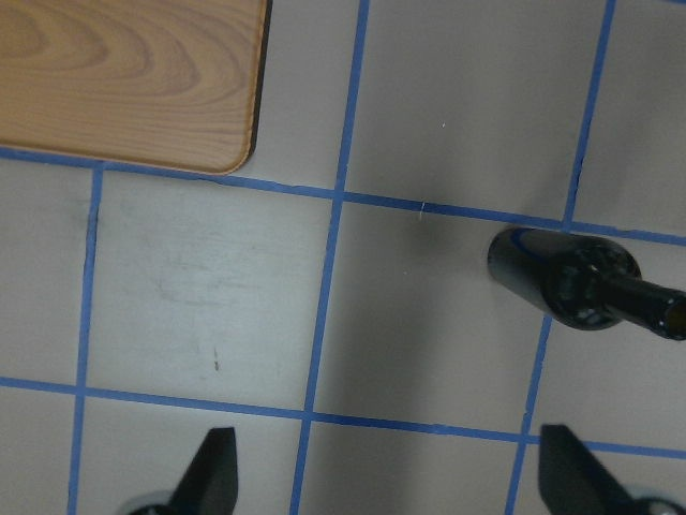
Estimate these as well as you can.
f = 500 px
<question>Estimate depth: the flat light-brown wood-grain tray at (128,75). Measure in inches. Round it. Return JSON.</question>
<answer>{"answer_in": 19}</answer>
<question>What's the depth of pixel (566,102) in this frame? Measure in inches. Round it. Return JSON.</question>
<answer>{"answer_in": 20}</answer>
<question>Tell me how far into the scene pixel (441,94) sits, measured from the camera. Measure in inches. Round it. Return JSON.</question>
<answer>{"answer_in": 20}</answer>
<question>Give me the direct distance from the flat light-brown wood-grain tray at (128,75) to pixel (441,94). Measure in inches. Round it. Return JSON.</question>
<answer>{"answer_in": 12}</answer>
